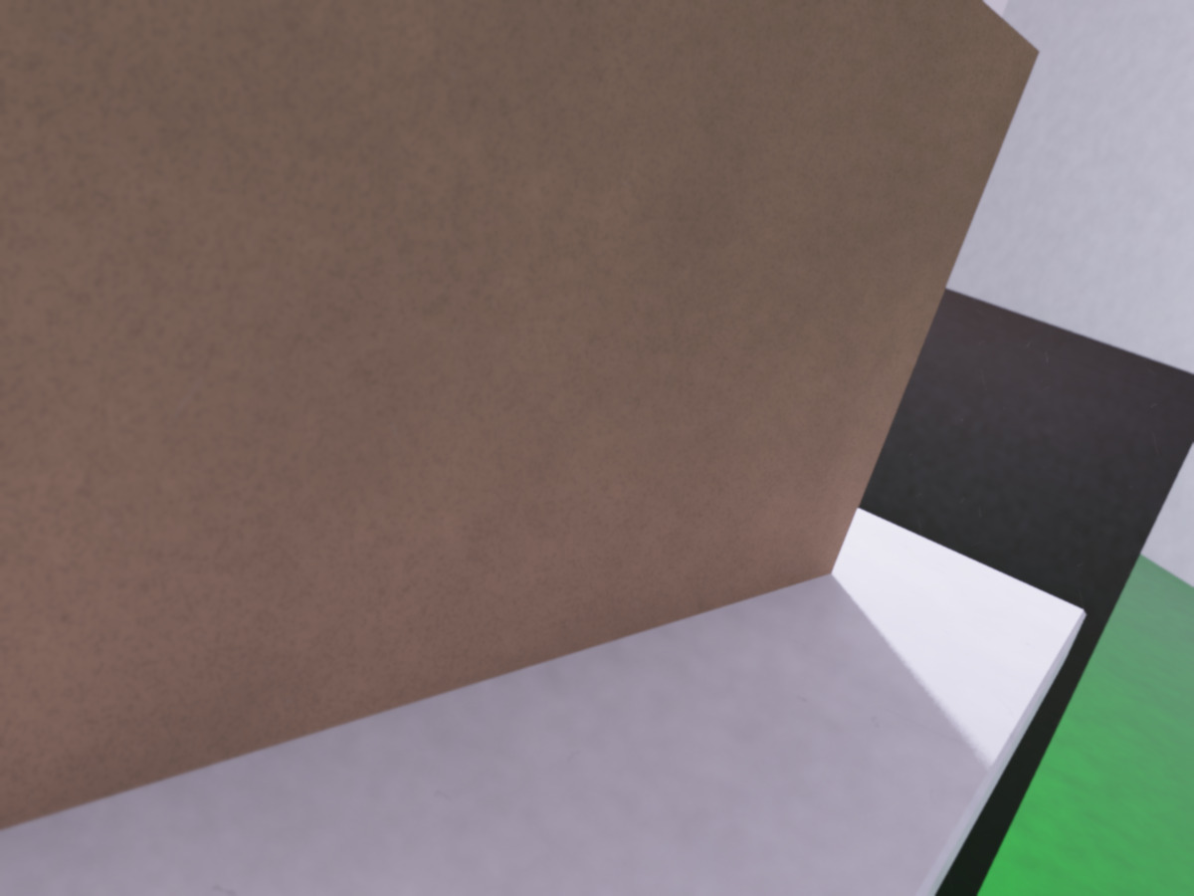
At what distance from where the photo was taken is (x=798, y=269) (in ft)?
1.130

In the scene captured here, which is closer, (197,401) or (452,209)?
(197,401)

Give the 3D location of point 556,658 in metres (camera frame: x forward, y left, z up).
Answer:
(0.327, 0.012, -0.061)

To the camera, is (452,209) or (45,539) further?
(452,209)

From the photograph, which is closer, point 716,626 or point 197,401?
point 197,401

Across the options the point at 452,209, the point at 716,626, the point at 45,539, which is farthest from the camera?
the point at 716,626

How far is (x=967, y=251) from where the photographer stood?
494.2cm

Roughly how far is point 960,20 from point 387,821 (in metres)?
0.296

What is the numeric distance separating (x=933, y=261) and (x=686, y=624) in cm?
16.9

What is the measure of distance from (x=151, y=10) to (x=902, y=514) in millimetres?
718

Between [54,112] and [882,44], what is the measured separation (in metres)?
0.244

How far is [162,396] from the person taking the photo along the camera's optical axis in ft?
0.618

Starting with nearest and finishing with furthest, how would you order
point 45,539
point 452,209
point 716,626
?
point 45,539
point 452,209
point 716,626

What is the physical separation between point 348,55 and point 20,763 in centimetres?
13.4

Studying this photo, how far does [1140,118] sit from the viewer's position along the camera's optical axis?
4121mm

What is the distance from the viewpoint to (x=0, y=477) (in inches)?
6.77

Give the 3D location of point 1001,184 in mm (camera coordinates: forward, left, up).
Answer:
(4816, -1727, 1124)

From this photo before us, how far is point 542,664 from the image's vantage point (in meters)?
0.321

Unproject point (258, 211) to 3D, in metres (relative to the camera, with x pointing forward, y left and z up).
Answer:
(0.188, 0.056, 0.039)

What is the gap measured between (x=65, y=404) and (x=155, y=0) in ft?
0.204

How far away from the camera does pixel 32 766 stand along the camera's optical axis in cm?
19.9

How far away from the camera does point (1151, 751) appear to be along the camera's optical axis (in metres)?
2.097

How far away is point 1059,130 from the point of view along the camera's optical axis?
4536mm
